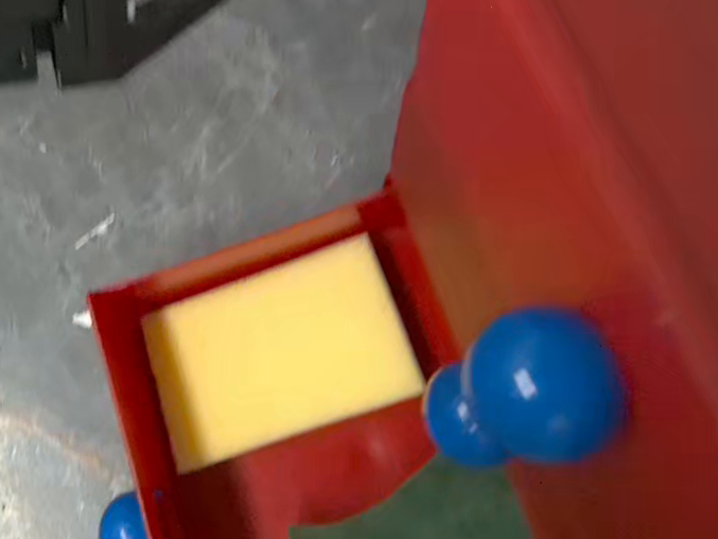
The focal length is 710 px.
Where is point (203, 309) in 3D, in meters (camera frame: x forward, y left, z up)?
(0.336, 0.076, -0.018)

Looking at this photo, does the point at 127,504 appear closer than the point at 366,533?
Yes

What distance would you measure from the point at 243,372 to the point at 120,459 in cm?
7.5

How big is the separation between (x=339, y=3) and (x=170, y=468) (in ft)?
0.826

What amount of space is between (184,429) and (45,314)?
97 millimetres

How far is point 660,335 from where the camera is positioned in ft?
0.469

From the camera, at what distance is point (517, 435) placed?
6.52 inches

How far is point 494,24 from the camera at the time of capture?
158 mm

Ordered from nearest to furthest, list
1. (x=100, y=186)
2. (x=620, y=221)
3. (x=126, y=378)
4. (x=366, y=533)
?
1. (x=620, y=221)
2. (x=126, y=378)
3. (x=366, y=533)
4. (x=100, y=186)

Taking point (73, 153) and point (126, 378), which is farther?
point (73, 153)

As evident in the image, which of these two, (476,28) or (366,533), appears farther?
(366,533)

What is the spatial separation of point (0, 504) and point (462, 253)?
0.817 ft

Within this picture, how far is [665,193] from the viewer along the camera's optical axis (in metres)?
0.143

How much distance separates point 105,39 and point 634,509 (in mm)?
166

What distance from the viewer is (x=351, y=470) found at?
0.348 metres

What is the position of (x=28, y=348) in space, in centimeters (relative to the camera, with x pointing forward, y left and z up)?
(34.5, 17.2, -3.9)

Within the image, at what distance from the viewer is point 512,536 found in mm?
327

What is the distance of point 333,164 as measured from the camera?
0.381m

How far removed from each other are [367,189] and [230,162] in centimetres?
7.3

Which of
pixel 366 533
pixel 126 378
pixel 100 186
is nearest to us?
pixel 126 378

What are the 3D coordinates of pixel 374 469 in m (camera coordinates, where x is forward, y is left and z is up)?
(0.349, -0.003, -0.085)

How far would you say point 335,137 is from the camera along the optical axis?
38.5cm

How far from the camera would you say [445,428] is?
24.0cm
